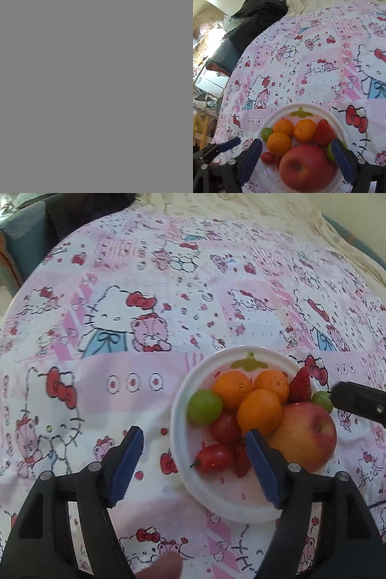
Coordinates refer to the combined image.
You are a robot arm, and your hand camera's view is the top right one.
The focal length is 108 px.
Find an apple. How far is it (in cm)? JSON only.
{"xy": [308, 168], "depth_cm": 12.2}
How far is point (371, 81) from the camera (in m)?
0.152
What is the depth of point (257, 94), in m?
0.298
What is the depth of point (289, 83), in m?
0.262
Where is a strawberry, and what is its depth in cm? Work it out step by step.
Position in the image: (323, 133)
Endpoints: (314, 142), (330, 126)
Apparent size = sqrt((330 - 314)^2 + (142 - 126)^2) = 23 px
Actual size: about 3.5 cm
Distance from the camera = focal length * actual size / apparent size = 108 * 3.5 / 23 = 16.4 cm
